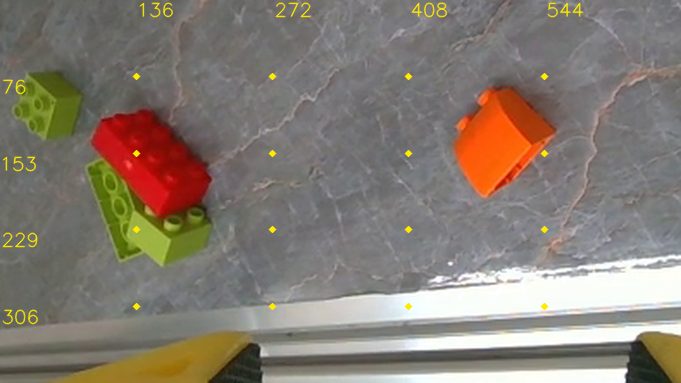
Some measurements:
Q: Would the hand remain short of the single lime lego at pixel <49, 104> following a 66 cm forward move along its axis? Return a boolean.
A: False
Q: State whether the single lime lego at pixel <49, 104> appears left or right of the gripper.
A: Left
